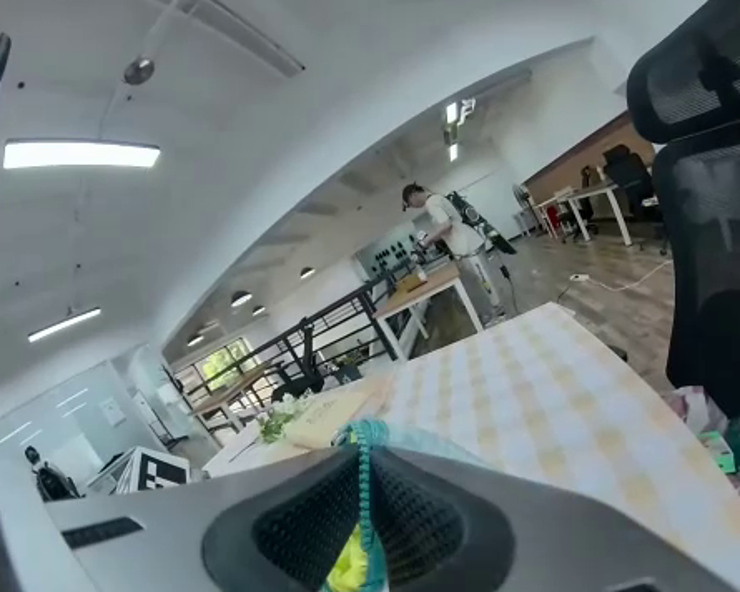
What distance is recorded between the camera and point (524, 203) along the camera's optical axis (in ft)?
15.426

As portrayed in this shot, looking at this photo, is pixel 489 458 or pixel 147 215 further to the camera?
pixel 147 215

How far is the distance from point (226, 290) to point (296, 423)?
5.119 metres

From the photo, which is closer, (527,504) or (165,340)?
(527,504)

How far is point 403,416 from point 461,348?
247 mm

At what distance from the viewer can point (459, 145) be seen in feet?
15.575

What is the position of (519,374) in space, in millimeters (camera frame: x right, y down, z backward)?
(259, 131, -381)

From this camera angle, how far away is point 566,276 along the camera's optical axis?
2.520m

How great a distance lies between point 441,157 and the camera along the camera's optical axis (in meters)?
4.897

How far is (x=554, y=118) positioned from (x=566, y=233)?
2.042m

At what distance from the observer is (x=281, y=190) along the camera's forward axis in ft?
8.822

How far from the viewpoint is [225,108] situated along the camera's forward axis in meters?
2.408

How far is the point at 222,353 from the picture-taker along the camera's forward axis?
4.559 meters

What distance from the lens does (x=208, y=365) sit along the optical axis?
4508mm

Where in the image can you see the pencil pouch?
(353, 557)

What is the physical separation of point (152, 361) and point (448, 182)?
7.411m

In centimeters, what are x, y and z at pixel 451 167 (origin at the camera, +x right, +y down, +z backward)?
(169.3, -272.3, -490.6)

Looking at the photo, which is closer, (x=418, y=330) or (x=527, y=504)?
(x=527, y=504)
